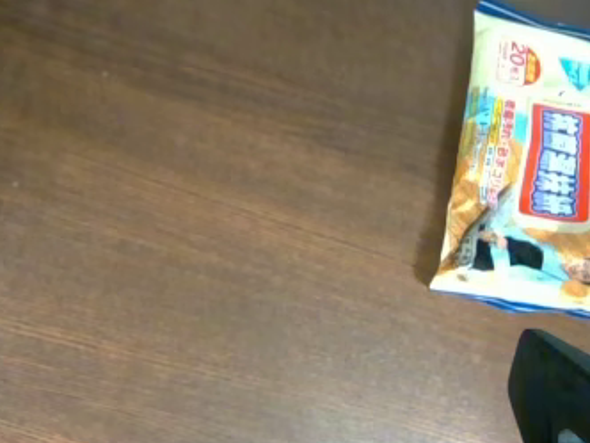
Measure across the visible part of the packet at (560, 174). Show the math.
Physical span ≈ 20.8 cm
Edges: (538, 311), (584, 30)
Apparent span = √((584 - 538)² + (311 - 30)²) = 285 px
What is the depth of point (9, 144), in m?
0.360
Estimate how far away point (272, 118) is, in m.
0.399
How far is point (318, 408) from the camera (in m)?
0.368
